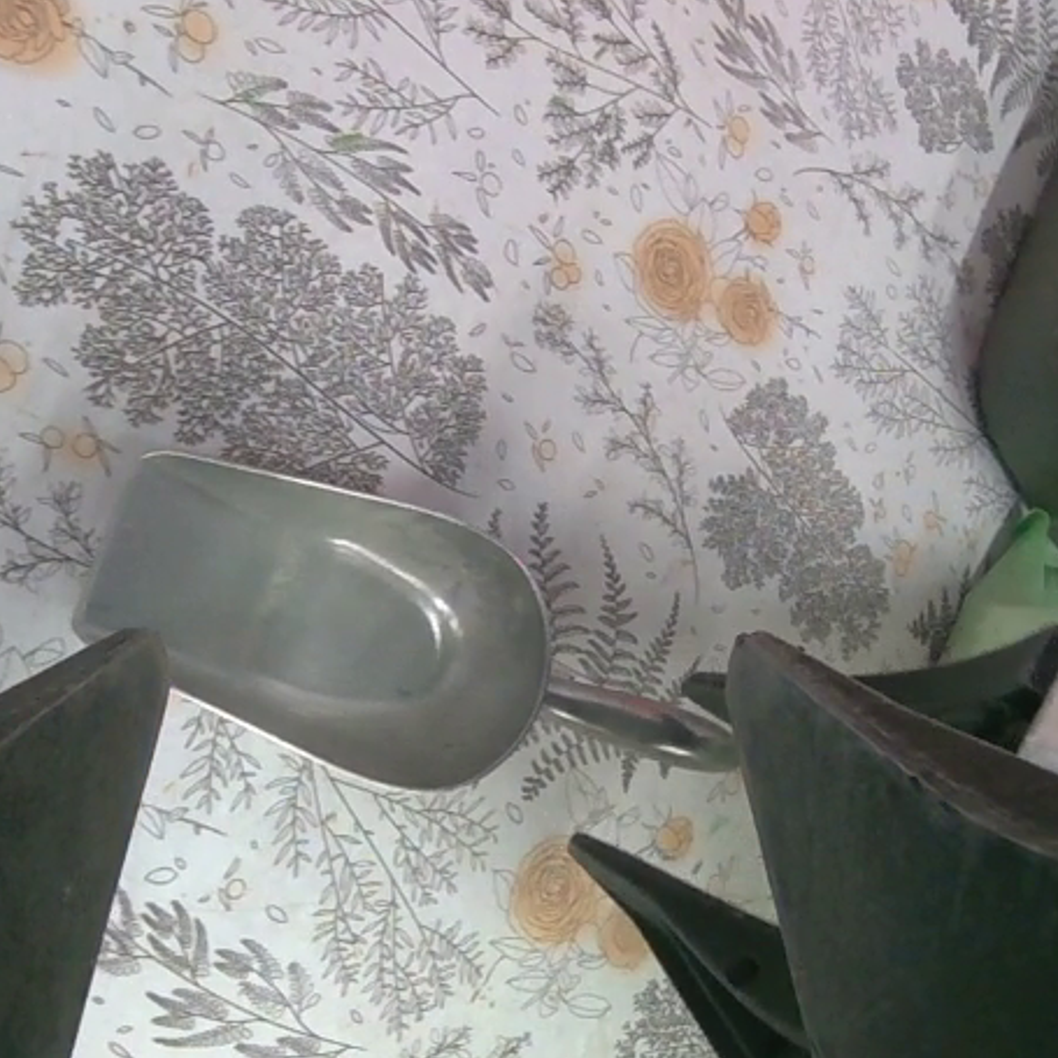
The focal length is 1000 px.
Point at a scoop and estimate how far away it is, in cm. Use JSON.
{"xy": [345, 612], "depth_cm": 31.8}
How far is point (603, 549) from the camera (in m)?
0.371
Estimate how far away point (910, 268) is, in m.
0.459
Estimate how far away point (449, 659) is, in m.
0.335
